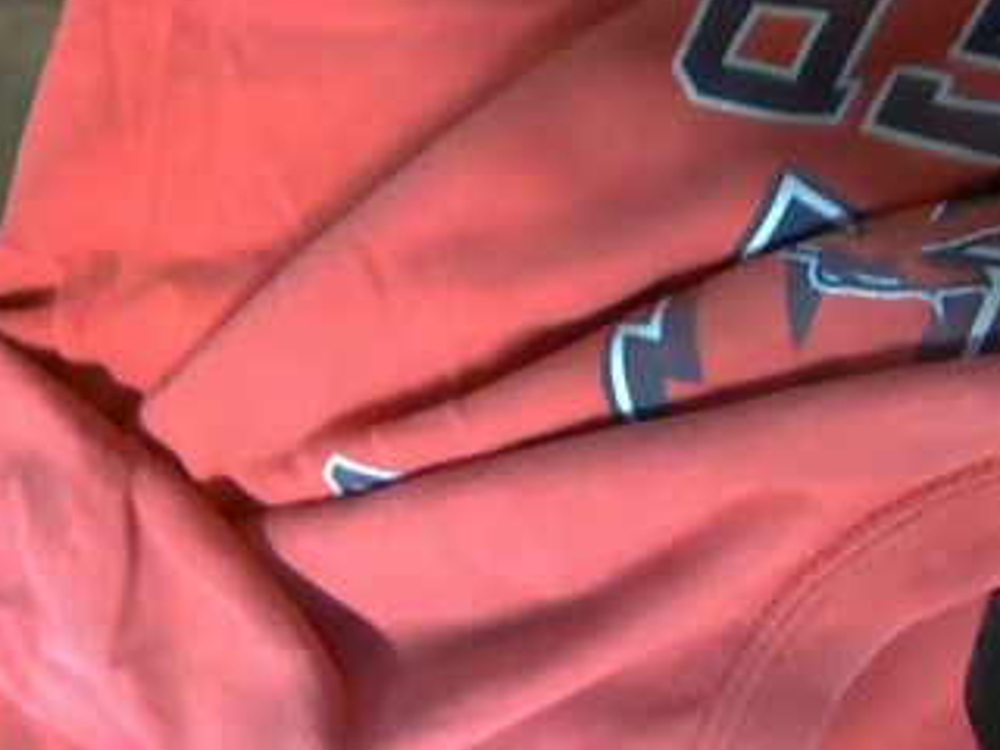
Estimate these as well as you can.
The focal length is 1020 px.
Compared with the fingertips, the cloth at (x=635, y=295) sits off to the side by 0.033 m to the right.
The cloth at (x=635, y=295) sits 0.196 m from the camera.
